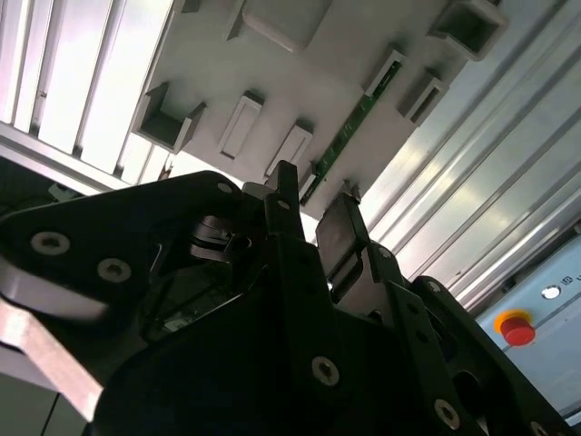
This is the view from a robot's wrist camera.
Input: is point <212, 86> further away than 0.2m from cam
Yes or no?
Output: Yes
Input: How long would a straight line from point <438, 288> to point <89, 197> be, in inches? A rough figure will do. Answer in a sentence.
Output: distance from point <438, 288> to point <89, 197> is roughly 4in
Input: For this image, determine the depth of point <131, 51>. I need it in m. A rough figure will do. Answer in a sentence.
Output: The distance from the camera to point <131, 51> is 0.28m.
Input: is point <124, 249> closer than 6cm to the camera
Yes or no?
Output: No
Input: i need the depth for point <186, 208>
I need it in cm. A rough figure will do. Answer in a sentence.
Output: Looking through the camera, point <186, 208> is about 10cm away.
